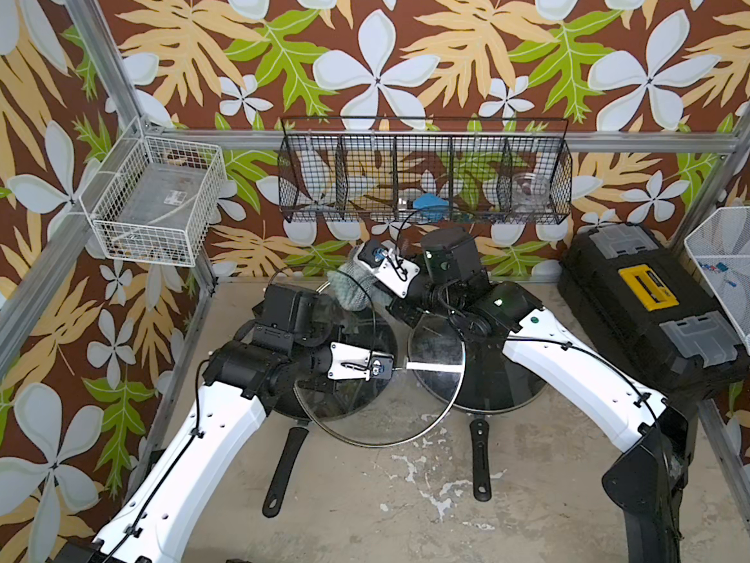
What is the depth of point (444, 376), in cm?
76.5
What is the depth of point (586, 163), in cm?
101.3
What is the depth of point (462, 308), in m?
0.602
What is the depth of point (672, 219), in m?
1.129
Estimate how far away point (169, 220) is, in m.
0.843
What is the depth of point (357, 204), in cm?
110.9
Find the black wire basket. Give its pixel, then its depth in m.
(380, 168), 1.012 m
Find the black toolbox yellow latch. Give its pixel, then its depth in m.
(643, 301), 0.950 m
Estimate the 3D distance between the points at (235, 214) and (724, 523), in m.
1.193
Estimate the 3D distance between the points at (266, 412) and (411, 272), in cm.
29.0
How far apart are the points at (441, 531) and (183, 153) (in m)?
0.875
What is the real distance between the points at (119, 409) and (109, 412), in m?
0.048
